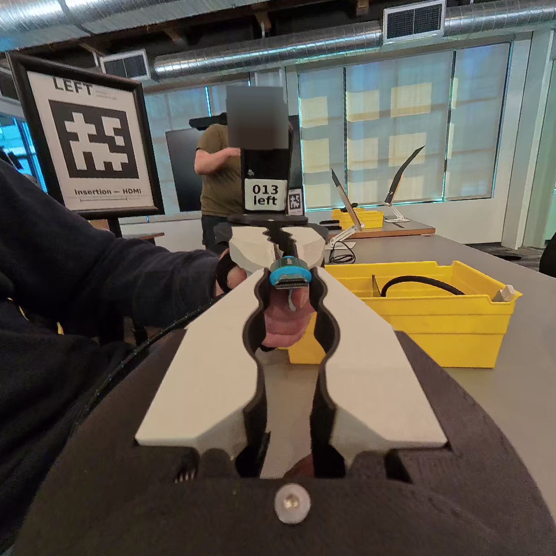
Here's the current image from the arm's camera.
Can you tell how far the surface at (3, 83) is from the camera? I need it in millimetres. ~4646 mm
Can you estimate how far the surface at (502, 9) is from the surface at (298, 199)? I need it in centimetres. ~329.2 cm
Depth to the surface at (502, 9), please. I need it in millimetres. ~3557 mm
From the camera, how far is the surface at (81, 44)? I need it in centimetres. ~420.8 cm
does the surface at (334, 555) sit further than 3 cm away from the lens Yes
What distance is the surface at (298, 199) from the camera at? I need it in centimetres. ~319.4 cm
